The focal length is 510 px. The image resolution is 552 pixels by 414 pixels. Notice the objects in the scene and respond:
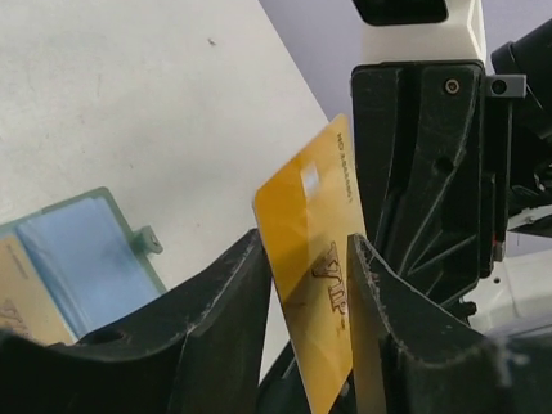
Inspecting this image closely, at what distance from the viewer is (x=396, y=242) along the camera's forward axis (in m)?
0.204

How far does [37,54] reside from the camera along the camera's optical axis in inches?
16.21

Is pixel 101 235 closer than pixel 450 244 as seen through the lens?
No

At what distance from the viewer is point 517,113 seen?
261mm

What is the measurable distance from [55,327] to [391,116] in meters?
0.251

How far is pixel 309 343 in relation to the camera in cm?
15.1

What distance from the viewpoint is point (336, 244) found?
157mm

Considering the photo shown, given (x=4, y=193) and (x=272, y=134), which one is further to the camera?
(x=272, y=134)

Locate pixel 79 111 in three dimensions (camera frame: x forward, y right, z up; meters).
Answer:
(0.423, -0.159, 0.078)

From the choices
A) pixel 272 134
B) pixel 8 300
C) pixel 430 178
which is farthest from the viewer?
pixel 272 134

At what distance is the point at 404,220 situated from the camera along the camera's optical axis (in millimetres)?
204

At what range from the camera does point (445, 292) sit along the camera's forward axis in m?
0.218

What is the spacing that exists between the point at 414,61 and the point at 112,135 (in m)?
0.295

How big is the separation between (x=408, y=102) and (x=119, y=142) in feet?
0.970

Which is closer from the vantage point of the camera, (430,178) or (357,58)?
(430,178)

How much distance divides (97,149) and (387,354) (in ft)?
1.301

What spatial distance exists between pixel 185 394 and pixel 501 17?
0.729m

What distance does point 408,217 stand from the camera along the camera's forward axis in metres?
0.204

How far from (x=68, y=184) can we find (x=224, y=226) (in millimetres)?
158

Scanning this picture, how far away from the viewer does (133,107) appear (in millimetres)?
470

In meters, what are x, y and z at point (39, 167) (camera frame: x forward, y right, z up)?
(0.377, -0.169, 0.029)

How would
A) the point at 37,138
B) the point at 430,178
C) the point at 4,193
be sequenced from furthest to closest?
the point at 37,138 > the point at 4,193 > the point at 430,178

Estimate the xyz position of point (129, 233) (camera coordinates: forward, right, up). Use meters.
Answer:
(0.411, -0.114, -0.020)
